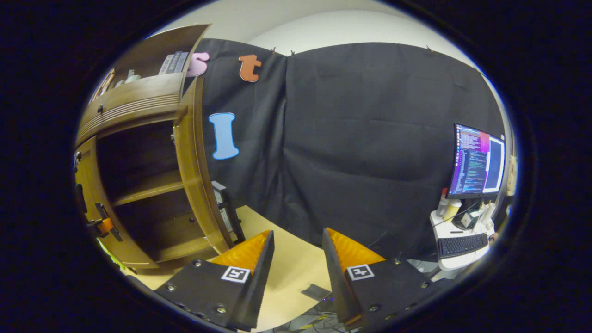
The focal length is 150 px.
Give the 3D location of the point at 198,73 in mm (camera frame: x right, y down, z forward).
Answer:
(-643, -714, 600)

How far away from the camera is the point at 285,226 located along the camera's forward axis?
4.368 feet

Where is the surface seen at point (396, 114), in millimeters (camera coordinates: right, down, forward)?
(521, -334, 599)

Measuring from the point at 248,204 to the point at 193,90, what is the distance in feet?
3.403

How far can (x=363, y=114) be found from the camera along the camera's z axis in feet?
2.391

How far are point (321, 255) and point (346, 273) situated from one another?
51.7cm

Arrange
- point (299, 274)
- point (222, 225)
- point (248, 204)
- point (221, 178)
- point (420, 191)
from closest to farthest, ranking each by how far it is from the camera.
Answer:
point (222, 225) < point (299, 274) < point (420, 191) < point (221, 178) < point (248, 204)

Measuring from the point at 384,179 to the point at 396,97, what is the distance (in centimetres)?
52.0

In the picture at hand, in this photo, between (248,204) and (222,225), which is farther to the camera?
(248,204)

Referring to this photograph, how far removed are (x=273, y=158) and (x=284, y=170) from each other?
5.89 inches

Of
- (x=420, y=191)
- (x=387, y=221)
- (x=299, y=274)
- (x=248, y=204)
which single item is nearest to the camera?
(x=299, y=274)

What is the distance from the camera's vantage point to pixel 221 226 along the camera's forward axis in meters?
0.172

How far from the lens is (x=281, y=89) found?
3.713ft

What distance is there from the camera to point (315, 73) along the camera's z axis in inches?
35.41

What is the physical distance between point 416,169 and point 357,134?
1.325ft

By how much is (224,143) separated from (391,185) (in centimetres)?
102.6

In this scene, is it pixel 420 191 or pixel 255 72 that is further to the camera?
pixel 255 72

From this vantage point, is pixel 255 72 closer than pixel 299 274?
No

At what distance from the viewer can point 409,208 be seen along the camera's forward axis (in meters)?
0.605

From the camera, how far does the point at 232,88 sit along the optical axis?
2.702 ft

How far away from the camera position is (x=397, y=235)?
2.114 ft

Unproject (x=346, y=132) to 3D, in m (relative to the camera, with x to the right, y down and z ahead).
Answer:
(0.295, -0.249, 0.820)

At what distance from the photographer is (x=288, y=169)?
3.967 ft
